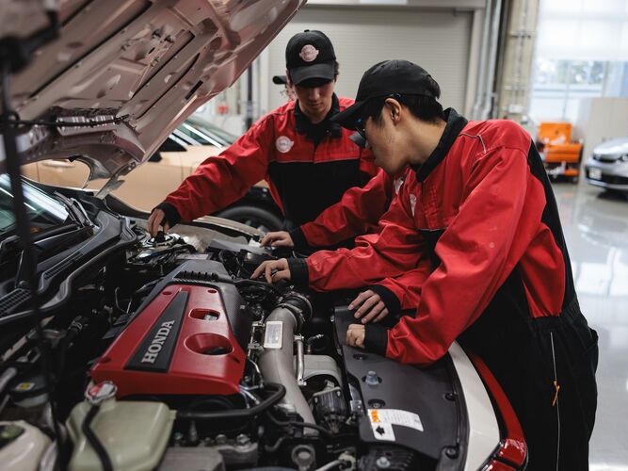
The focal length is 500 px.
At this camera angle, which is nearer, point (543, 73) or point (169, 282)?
point (169, 282)

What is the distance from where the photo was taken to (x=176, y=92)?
1636 millimetres

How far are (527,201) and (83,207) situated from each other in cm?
151

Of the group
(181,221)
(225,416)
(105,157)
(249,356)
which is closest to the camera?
(225,416)

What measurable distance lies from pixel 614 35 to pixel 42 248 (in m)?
10.4

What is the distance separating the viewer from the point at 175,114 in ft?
5.67

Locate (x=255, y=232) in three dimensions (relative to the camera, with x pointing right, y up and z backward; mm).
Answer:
(-307, 17, -2653)

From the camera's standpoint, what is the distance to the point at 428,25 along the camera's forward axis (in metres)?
8.12

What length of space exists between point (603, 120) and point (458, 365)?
351 inches

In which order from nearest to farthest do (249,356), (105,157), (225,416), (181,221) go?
1. (225,416)
2. (249,356)
3. (105,157)
4. (181,221)

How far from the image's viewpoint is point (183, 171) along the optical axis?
12.9 feet

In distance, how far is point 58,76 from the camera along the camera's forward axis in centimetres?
101

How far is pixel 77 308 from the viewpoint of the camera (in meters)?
1.26

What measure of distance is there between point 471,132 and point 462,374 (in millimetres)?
648

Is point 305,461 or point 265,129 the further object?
point 265,129

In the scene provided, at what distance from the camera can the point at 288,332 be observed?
144cm

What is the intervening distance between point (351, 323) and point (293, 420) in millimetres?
468

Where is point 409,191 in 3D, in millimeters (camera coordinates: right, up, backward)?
(302, 139, -1608)

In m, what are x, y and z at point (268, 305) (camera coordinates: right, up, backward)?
(-0.15, -0.23, -1.68)

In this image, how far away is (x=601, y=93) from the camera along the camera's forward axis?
10.5 m

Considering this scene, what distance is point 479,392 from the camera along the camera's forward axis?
1.25 meters

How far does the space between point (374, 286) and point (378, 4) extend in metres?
7.38

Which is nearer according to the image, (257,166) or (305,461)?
(305,461)
